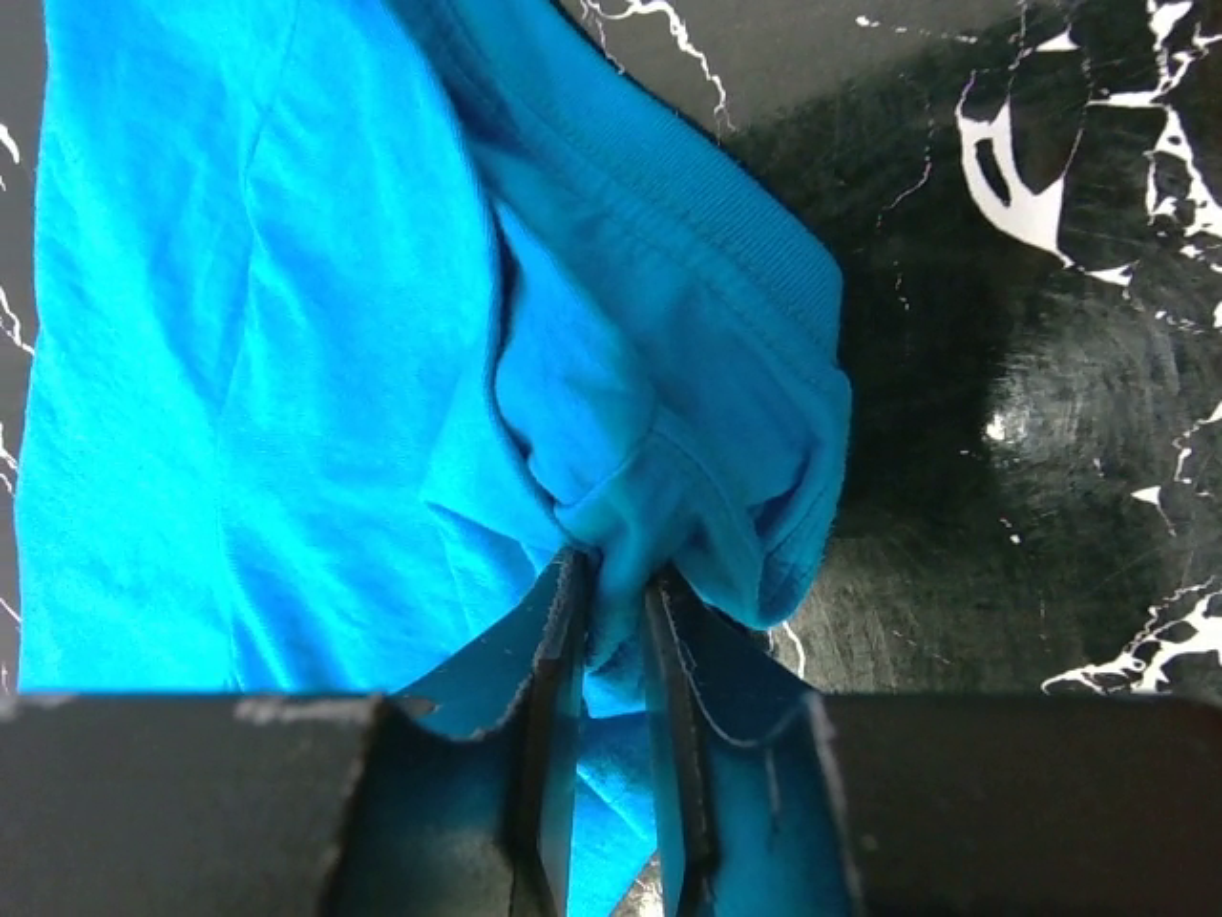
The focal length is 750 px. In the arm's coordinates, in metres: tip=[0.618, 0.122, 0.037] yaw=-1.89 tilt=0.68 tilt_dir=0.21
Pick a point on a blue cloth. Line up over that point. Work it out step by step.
Blue cloth: at (413, 310)
Spot straight below the gripper: (640, 533)
Error right in the picture ≈ -0.050 m
Error up in the picture ≈ 0.048 m
Picture right, in the arm's axes = (cos(yaw), sin(yaw)) = (cos(-1.89), sin(-1.89)) = (-0.314, -0.949)
Picture up, in the arm's axes = (-sin(yaw), cos(yaw)) = (0.949, -0.314)
Move = error right × picture right + error up × picture up = -0.050 × (-0.314, -0.949) + 0.048 × (0.949, -0.314) = (0.061, 0.032) m
Goal = tip + move = (0.618, 0.122) + (0.061, 0.032) = (0.679, 0.154) m
Distance to move = √(0.061² + 0.032²) = 0.069 m
Lined up before the move (within 0.02 m)? 0.069 ≥ 0.02, so no
